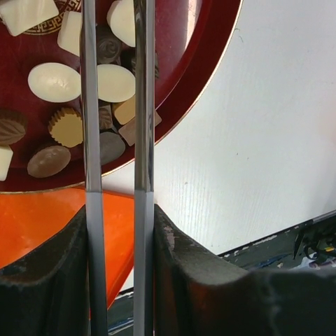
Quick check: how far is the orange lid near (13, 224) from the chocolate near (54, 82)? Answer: 14.2 cm
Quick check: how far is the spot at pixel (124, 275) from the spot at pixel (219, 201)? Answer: 15.0 cm
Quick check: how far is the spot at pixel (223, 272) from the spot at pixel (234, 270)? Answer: 0.3 cm
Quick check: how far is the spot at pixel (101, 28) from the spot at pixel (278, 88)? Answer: 21.1 cm
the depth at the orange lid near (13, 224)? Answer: 26.1 cm
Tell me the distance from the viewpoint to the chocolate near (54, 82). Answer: 20.3 cm
